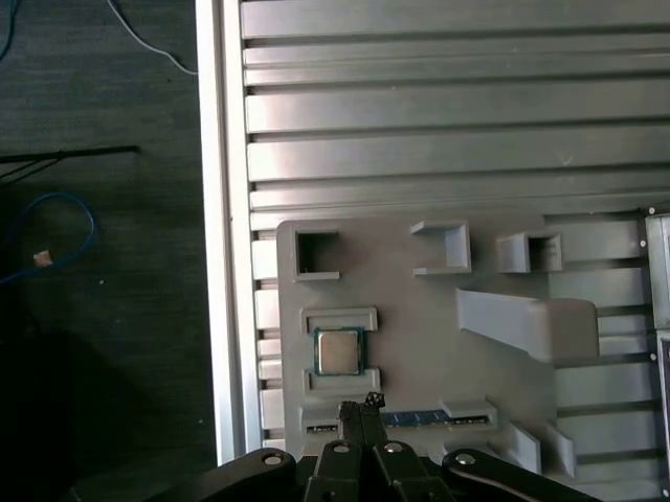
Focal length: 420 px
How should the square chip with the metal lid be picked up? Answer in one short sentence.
Hold it gently by its edges and avoid touching the contacts underneath.

At what distance from the camera does the long blue-green memory stick at <419, 419> appear in centimeters? Tell me briefly.
About 31.3 centimeters.

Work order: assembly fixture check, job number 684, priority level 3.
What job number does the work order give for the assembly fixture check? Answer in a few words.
Job number 684

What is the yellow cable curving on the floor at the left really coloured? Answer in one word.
Blue

Which is the more distant of the grey fixture plate at <419, 335> and the spot at <160, 97>? Answer in a sentence.
The spot at <160, 97> sits farther back.

For my depth test, please say which of the cpu at <337, 352> and the spot at <76, 466> is the farther object. Tell me briefly.
Looks like the spot at <76, 466>.

How much distance separates the camera from the spot at <26, 128> in centimeters? Tell me briefly.
About 119.3 centimeters from the camera.

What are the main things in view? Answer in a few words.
Grey fixture, processor chip, memory stick, black gripper, slatted metal table, floor cables

